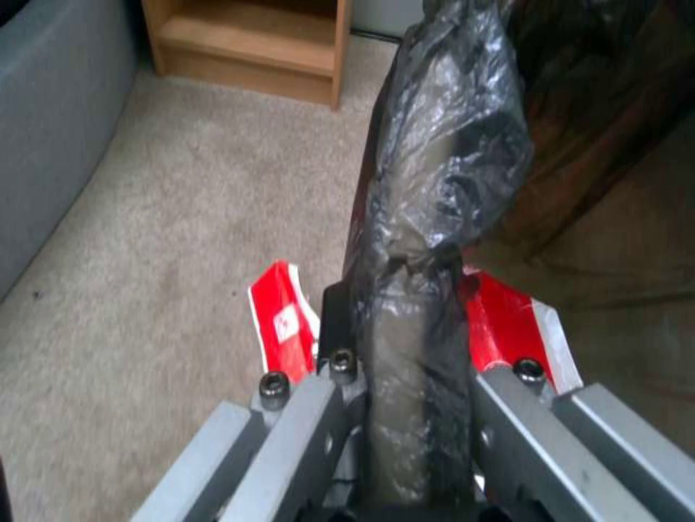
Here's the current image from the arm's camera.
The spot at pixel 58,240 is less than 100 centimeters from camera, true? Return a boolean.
True
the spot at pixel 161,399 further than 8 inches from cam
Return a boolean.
True
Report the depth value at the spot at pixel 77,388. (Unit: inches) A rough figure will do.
Around 16 inches.
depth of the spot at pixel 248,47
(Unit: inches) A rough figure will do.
29 inches or so.
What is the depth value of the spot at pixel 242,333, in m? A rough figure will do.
About 0.49 meters from the camera.
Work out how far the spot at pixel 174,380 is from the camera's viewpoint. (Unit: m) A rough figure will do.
About 0.44 meters from the camera.
